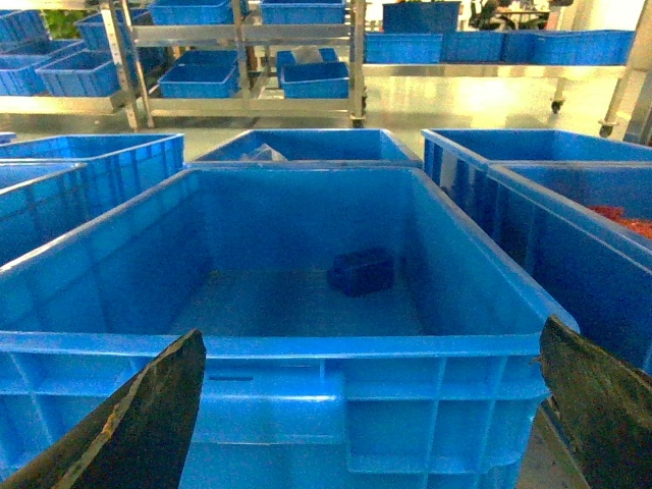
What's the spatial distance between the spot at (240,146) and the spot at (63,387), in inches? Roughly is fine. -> 29 in
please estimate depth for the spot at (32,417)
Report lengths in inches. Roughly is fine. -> 8 in
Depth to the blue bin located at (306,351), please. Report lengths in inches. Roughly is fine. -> 7 in
